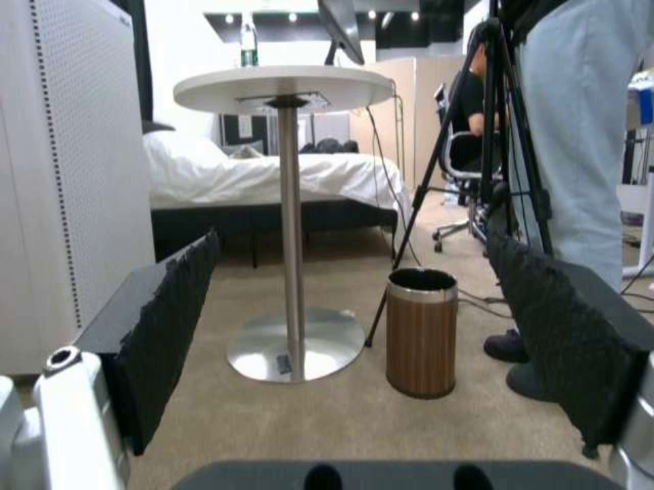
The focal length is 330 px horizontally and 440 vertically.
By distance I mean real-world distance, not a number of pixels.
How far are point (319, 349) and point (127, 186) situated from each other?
36.80 inches

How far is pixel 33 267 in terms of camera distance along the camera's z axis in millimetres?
1011

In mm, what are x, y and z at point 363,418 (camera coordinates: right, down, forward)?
(96, 348, 879)

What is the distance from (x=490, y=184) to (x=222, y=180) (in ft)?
4.99

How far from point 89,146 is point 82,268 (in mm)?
318

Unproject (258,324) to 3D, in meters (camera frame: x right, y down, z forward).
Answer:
(-0.276, 0.246, 1.345)

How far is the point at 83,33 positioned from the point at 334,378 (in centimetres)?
119.7

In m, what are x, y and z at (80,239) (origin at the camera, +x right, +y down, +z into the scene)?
(-0.823, -0.009, 1.107)

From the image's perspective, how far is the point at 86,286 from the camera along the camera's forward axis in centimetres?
113.7

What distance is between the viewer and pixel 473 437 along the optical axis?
80.8 cm

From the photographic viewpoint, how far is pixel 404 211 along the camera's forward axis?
6.609ft

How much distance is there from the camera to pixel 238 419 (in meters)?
0.89

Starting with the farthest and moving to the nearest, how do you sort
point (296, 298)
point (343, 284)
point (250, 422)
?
1. point (343, 284)
2. point (296, 298)
3. point (250, 422)

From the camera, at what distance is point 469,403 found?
918mm

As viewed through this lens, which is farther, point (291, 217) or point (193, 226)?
point (193, 226)

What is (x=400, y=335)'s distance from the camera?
0.95 metres

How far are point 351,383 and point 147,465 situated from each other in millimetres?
552

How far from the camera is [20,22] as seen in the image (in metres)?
0.91

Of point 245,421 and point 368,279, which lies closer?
point 245,421

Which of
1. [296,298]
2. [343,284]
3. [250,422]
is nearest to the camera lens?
[250,422]

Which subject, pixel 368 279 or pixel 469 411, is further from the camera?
pixel 368 279

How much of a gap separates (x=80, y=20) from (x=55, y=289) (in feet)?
2.19

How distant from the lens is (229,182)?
2.03 metres
